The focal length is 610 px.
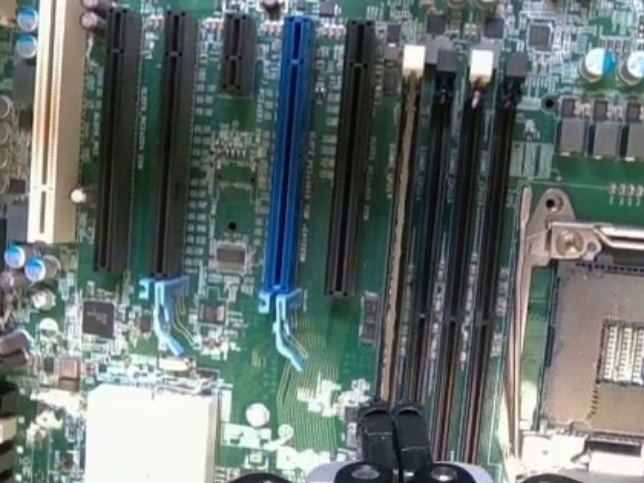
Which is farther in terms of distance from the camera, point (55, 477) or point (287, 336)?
point (55, 477)

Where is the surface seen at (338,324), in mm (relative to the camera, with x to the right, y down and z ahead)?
(6, 29, 208)

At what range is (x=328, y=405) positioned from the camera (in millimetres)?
210

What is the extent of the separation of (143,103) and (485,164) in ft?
0.393

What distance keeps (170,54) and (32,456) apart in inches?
6.14

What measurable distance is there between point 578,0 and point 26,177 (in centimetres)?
20.0

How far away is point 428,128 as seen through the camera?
0.199 metres

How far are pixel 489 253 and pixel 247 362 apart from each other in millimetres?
92

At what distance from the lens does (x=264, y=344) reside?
0.212m

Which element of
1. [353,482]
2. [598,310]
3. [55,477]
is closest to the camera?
[353,482]

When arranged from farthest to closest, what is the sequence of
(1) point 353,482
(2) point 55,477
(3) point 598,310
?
(2) point 55,477 > (3) point 598,310 > (1) point 353,482

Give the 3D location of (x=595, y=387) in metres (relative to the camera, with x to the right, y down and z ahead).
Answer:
(0.091, 0.048, 0.195)

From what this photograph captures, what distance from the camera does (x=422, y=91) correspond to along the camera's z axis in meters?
0.198

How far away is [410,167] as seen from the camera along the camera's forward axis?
200mm

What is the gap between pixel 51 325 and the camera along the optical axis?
0.733 feet

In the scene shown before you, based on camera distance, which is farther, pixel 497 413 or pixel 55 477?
pixel 55 477

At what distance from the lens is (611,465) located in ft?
0.634

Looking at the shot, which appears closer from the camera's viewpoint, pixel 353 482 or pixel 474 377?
pixel 353 482

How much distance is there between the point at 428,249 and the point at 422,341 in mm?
31

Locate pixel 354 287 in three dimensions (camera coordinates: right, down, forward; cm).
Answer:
(1.1, 1.6, 20.6)

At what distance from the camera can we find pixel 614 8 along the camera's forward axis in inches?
7.53

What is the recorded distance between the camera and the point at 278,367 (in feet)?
0.695

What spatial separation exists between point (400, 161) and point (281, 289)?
0.189ft
